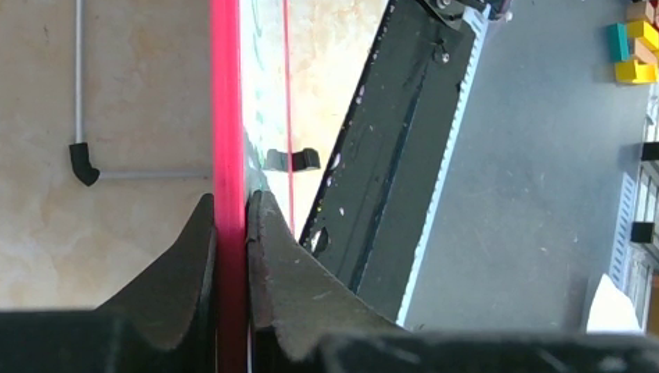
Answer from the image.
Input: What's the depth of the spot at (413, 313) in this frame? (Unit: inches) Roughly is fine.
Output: ~21 inches
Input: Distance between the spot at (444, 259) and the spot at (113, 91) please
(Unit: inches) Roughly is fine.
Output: ~14 inches
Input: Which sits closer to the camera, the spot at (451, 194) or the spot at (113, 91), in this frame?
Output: The spot at (113, 91)
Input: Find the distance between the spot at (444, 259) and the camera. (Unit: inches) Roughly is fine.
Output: ~22 inches
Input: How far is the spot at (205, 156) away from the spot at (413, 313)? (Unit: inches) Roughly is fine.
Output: ~10 inches
